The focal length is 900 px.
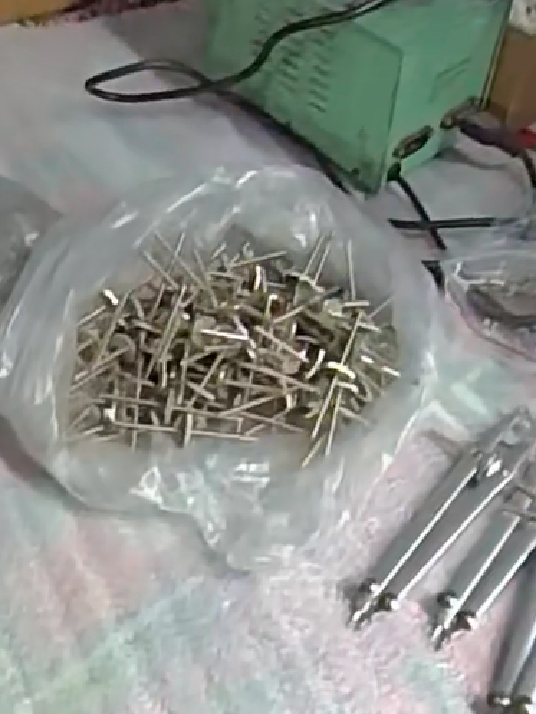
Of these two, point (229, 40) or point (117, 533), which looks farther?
point (229, 40)

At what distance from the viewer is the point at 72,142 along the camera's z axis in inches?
21.18

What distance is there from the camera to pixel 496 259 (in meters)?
0.450

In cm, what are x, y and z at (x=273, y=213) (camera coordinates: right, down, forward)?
(0.3, -7.1, 44.0)

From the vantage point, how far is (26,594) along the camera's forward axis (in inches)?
13.68

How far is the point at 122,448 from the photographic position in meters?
0.375

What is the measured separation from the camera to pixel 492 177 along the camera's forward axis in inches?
19.43

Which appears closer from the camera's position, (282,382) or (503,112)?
(282,382)

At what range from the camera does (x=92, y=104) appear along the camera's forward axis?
20.91 inches

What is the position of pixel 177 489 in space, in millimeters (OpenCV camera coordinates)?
(-36, 52, 356)

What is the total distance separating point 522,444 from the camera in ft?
1.299

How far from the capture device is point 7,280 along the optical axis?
1.392 feet

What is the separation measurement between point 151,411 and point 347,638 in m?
0.124

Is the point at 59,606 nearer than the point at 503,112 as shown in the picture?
Yes

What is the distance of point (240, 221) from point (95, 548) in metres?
0.172

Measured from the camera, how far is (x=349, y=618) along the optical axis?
349mm

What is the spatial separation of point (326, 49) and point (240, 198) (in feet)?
0.322

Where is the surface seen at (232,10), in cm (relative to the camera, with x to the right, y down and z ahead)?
(-2.1, -19.9, 51.1)

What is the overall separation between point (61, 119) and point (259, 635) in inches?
13.37

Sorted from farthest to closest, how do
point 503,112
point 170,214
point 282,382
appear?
point 503,112 > point 170,214 > point 282,382

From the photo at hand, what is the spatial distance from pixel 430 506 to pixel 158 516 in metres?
0.114

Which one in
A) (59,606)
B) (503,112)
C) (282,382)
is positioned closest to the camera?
(59,606)

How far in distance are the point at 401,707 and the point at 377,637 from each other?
27 mm
